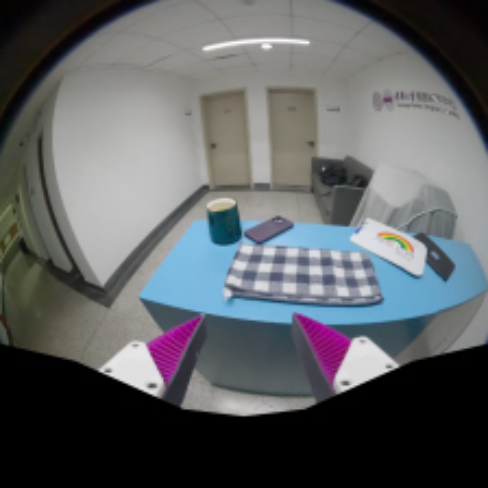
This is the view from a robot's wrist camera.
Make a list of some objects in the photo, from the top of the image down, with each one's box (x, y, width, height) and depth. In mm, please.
- beige door: [268, 89, 48, 98], 2943 mm
- beige door: [203, 91, 48, 96], 3219 mm
- gray sofa: [312, 157, 61, 70], 1752 mm
- black bag: [320, 166, 29, 21], 2490 mm
- dark green mug: [207, 198, 35, 46], 537 mm
- purple smartphone: [244, 216, 50, 28], 628 mm
- white rainbow board: [351, 218, 76, 59], 467 mm
- checkered cloth: [224, 244, 159, 61], 452 mm

